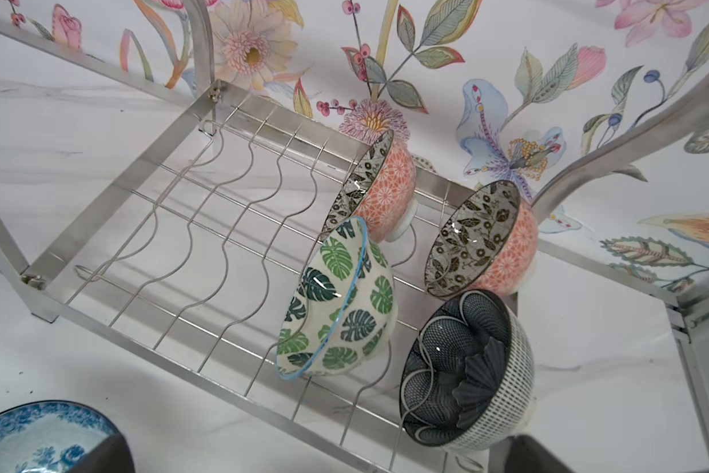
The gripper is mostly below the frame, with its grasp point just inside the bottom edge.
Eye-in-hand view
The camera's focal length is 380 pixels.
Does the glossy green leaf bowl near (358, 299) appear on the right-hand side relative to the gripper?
yes
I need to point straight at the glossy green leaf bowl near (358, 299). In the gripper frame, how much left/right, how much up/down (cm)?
2.9 centimetres right; 5.1 centimetres down
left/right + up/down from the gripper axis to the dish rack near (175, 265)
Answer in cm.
13.3 centimetres left; 10.4 centimetres down
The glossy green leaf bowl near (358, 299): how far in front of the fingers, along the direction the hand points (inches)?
5.2 inches
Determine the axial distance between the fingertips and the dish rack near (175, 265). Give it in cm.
26.2 centimetres
